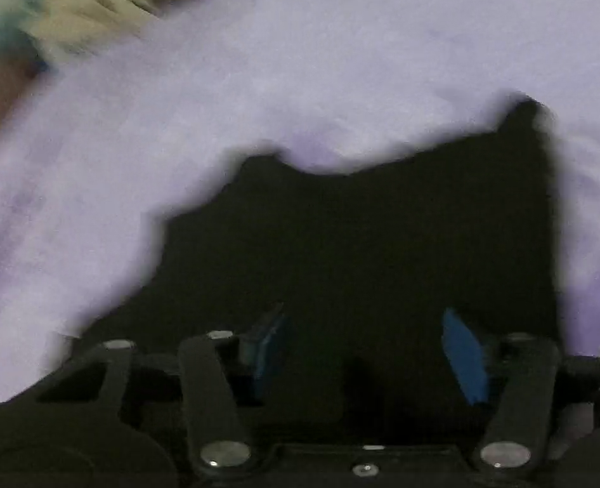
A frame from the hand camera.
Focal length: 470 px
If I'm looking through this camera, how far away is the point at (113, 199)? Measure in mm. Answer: Approximately 585 millimetres
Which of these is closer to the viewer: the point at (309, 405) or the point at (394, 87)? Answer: The point at (309, 405)
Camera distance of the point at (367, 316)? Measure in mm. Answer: Approximately 187 millimetres
